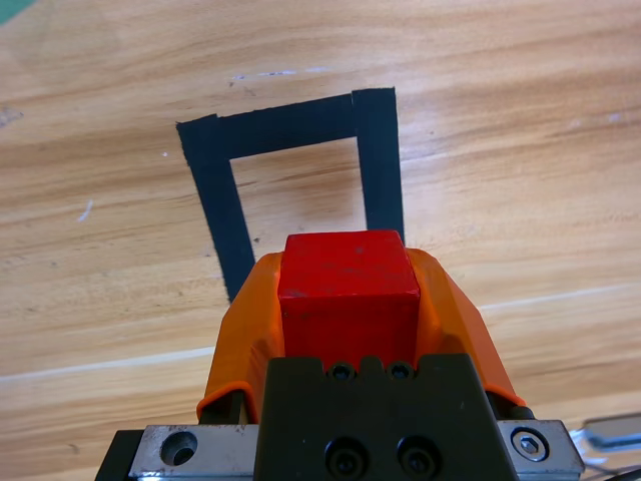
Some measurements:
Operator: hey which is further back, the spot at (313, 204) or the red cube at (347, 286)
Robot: The spot at (313, 204).
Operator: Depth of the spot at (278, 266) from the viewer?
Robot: 12.4 cm.
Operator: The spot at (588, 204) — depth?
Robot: 20.8 cm.
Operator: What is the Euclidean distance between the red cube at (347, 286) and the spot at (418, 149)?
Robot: 10.6 cm.
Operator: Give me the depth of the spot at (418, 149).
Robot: 19.2 cm.
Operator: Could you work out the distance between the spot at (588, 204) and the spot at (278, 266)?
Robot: 17.9 cm.
